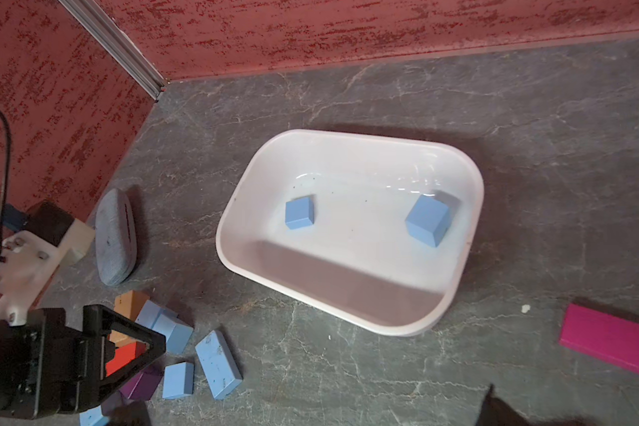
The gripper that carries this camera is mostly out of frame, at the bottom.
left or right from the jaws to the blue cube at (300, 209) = left
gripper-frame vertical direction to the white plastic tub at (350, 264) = down
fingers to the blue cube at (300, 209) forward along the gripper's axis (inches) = 11.6
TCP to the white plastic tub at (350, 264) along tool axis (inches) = 9.4
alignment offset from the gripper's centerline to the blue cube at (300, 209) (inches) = 0.5 to the left, then 2.5 down
